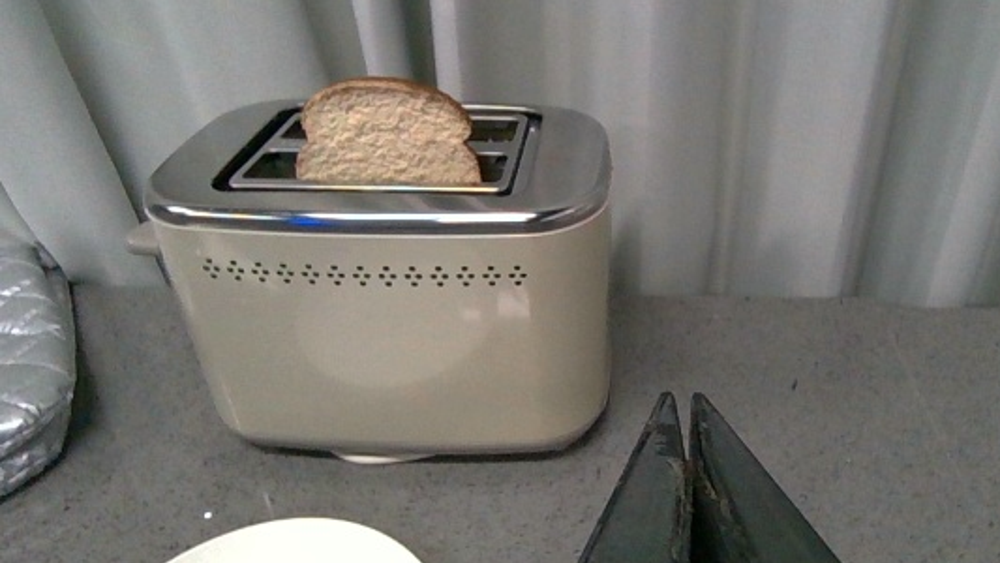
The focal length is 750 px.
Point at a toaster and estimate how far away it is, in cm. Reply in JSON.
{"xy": [372, 321], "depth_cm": 39.8}
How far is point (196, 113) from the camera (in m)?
0.56
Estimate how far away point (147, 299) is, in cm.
61.7
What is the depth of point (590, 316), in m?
0.42
